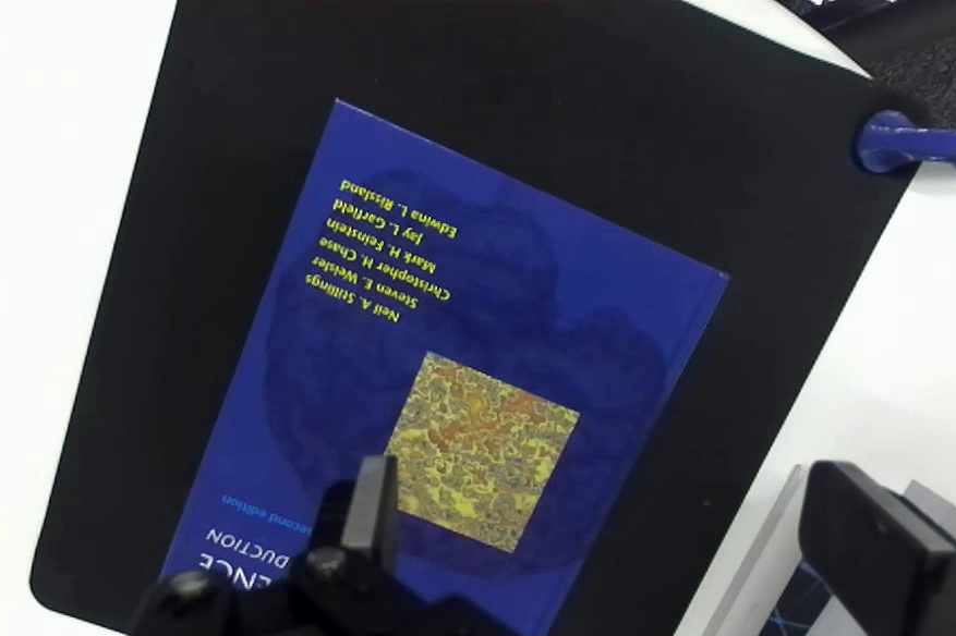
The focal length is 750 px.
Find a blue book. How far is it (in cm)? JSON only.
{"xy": [479, 325], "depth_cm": 32.5}
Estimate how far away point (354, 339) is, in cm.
32.6
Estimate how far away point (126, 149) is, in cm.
38.0
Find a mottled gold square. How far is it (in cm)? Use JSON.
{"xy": [479, 439], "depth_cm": 33.8}
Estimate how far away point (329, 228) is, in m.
0.32
